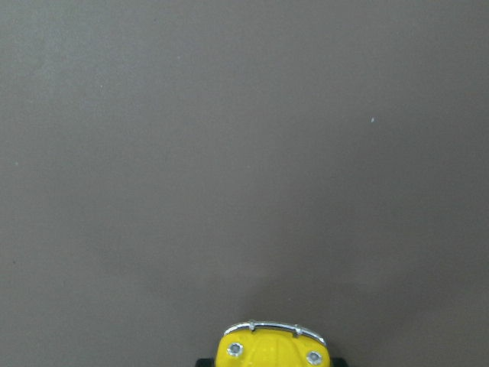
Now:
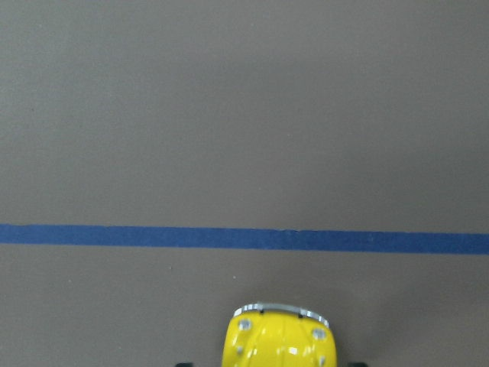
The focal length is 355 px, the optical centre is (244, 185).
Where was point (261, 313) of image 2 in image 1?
moved
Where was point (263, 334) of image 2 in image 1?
moved
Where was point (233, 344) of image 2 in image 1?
out of view
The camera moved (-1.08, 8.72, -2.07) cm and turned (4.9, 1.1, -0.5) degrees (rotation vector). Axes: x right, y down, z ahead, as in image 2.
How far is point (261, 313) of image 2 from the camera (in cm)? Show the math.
Match in image 1: it moved, so can't triangulate
Depth by eye ≈ 15.8 cm
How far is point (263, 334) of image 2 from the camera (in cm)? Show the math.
Match in image 1: it moved, so can't triangulate
Depth by eye ≈ 14.6 cm
